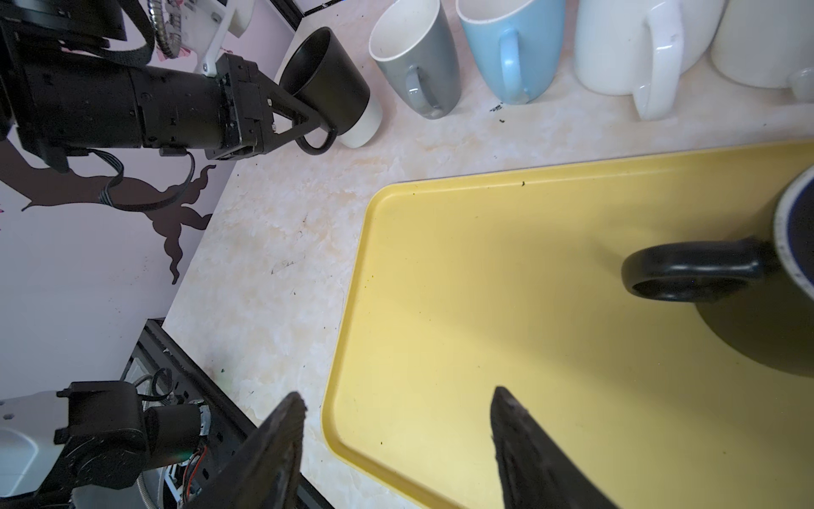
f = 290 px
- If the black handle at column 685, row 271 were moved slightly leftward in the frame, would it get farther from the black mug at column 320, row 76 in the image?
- no
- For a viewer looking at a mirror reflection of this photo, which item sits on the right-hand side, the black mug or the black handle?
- the black mug
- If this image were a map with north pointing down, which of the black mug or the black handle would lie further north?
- the black handle
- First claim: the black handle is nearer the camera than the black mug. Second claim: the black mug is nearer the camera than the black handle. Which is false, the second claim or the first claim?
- the second claim
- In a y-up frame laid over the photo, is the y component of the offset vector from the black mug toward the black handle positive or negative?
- negative
